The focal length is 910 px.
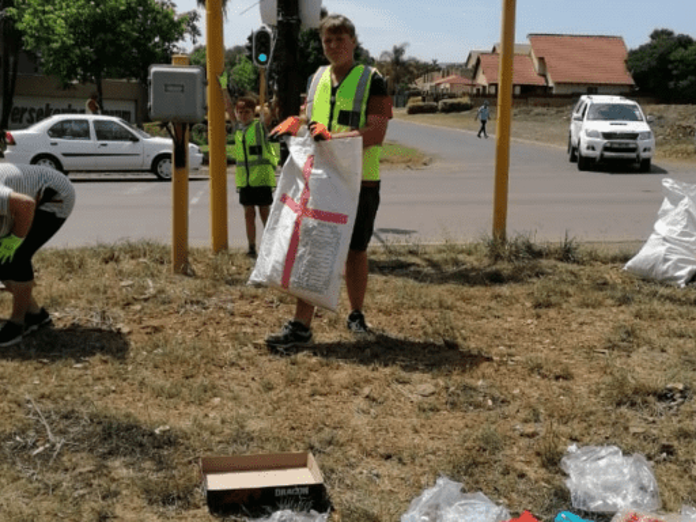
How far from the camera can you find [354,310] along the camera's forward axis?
562 cm

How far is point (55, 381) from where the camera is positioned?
15.3 ft

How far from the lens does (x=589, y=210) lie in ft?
43.2

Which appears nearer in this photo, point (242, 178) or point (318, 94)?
point (318, 94)

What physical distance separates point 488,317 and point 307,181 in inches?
66.3

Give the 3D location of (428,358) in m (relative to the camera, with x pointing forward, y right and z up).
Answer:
(5.12, 0.46, -0.55)

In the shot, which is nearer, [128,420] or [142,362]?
[128,420]

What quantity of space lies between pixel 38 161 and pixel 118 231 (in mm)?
8572

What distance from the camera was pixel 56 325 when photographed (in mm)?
5670

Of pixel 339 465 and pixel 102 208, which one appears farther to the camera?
pixel 102 208

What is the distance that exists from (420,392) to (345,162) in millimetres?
1352

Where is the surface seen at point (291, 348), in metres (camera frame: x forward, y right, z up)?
(5.23, -0.32, -0.50)

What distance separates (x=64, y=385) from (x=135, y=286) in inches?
77.9

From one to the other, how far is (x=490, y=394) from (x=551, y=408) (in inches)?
13.3

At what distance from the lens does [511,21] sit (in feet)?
25.4

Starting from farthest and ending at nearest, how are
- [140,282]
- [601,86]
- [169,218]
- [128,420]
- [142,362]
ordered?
[601,86] → [169,218] → [140,282] → [142,362] → [128,420]

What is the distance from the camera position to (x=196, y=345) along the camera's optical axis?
522 cm

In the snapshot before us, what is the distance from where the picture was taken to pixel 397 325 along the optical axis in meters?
5.80

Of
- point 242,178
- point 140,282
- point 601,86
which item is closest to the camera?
point 140,282

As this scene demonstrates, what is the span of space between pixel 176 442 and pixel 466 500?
1316 millimetres

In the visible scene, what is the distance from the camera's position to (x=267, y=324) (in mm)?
5783

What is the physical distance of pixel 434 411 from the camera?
14.3ft

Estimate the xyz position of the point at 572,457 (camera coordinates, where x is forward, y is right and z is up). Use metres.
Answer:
(3.78, 0.95, -0.83)
